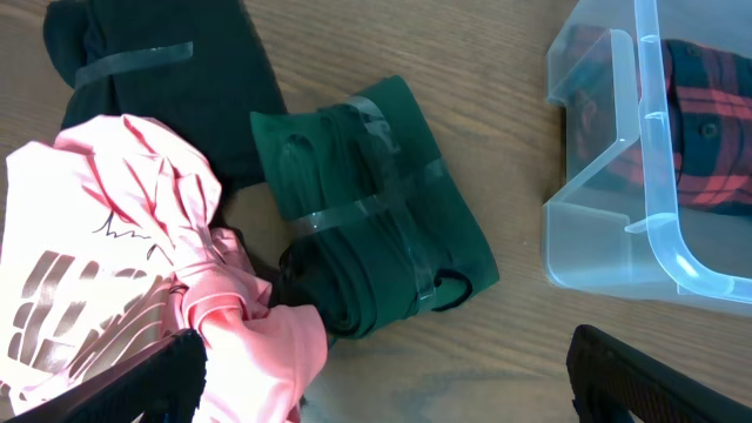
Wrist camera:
Question: Should the TCP slide left or right to align with the pink garment at pixel (x=121, y=274)?
Answer: left

Question: Please say if the green cloth at pixel (x=327, y=162) is on the left or right of the tool.
Answer: left

Question: What is the lateral distance, with direction, from the gripper tips to the container at pixel (x=640, y=246)? [millimetres] Positive means right.
Answer: 133

